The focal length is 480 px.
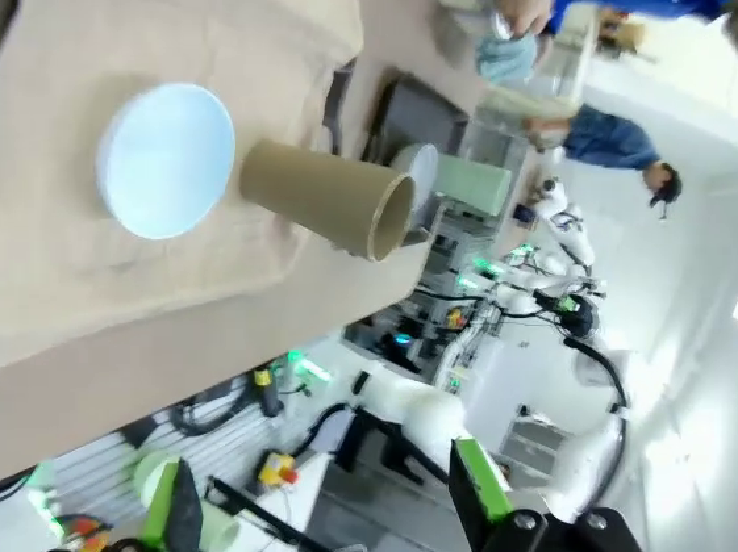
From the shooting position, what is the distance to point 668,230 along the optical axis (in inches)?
176.51

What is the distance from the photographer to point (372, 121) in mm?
663

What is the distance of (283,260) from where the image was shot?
565mm

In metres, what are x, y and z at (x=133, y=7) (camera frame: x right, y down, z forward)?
(-0.165, -0.192, 0.272)

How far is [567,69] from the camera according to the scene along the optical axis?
350.6 centimetres

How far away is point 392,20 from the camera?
23.43 inches

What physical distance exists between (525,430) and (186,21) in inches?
222.23

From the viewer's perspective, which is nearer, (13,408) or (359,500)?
(13,408)

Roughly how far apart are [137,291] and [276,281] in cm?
21.7

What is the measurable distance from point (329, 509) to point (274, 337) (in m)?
3.290

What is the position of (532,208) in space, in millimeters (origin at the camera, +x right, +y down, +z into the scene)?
(882, -371, 2470)

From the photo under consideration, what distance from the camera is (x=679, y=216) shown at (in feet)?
14.384

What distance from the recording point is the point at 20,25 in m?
0.204

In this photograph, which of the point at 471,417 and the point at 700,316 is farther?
the point at 700,316

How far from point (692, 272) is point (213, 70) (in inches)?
198.18

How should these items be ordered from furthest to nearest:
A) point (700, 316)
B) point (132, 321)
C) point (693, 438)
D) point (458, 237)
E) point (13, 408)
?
point (700, 316) → point (693, 438) → point (458, 237) → point (132, 321) → point (13, 408)

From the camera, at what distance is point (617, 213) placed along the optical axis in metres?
4.827

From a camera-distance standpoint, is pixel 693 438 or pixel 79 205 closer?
pixel 79 205

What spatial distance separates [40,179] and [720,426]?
3.536m

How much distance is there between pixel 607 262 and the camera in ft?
16.145

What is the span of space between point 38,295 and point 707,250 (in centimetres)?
503.2

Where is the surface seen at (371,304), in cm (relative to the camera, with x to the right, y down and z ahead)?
(0.5, 5.6, 95.2)

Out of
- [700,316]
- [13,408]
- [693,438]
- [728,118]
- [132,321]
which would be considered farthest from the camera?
[700,316]
